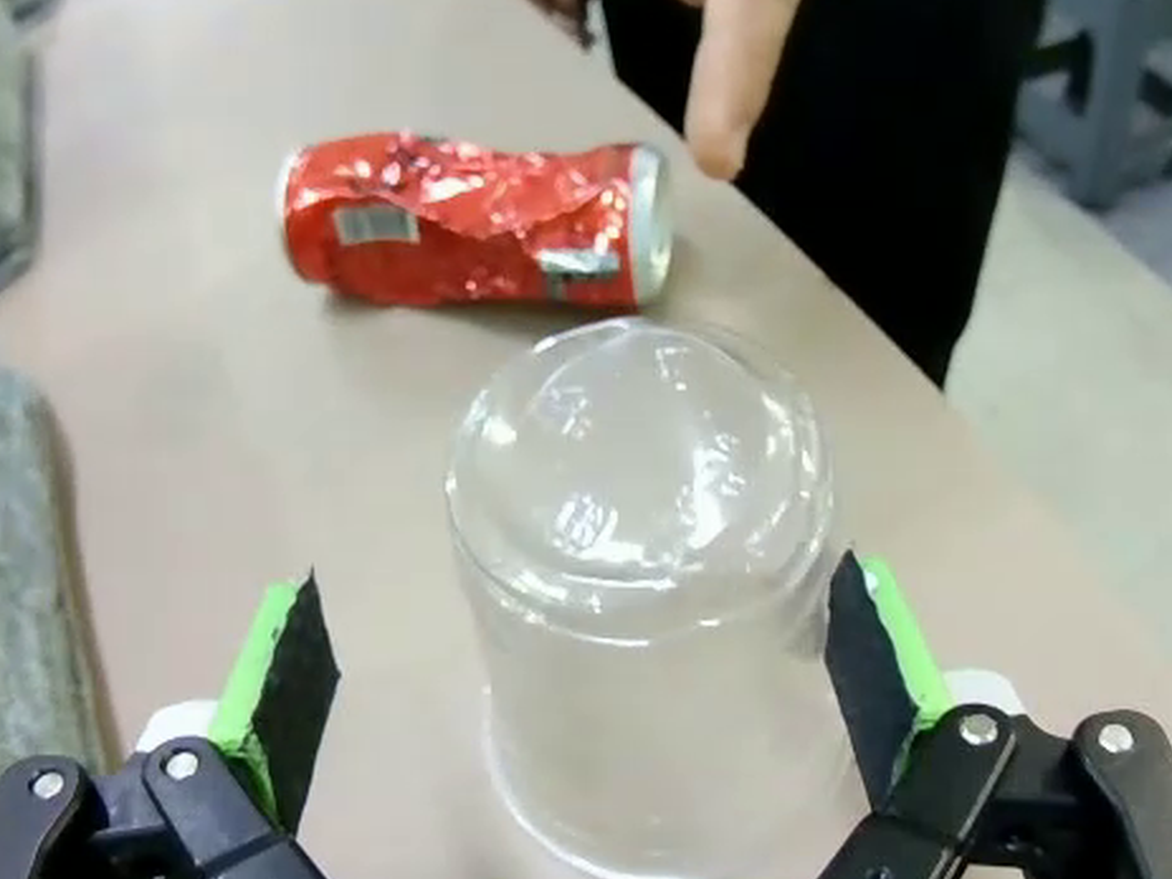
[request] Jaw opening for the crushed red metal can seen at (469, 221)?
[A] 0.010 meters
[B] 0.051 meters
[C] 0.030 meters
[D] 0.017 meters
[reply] B
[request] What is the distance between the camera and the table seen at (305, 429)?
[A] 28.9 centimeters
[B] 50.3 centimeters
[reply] A
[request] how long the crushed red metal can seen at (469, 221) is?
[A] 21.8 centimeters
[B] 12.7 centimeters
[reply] B
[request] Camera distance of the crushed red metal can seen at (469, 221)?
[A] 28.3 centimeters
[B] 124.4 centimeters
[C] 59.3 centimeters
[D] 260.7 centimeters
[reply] A
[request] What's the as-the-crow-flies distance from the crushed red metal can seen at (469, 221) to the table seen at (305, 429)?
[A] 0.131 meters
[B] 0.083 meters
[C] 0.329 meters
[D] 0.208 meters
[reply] B
